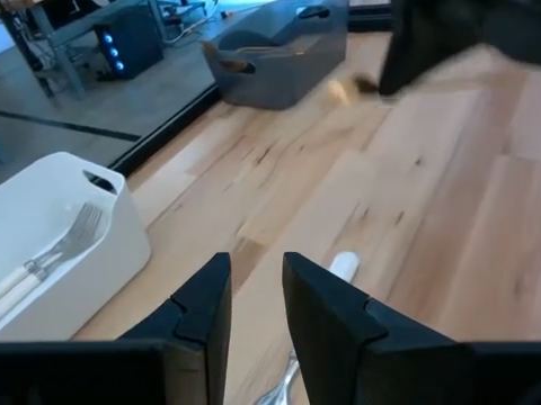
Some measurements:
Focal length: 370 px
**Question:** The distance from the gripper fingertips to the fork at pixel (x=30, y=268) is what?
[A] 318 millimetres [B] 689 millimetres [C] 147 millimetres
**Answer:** A

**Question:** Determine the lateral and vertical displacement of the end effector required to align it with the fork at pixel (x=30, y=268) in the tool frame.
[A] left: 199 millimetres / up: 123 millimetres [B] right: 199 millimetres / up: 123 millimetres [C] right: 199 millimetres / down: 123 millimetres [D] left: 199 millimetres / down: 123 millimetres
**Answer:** D

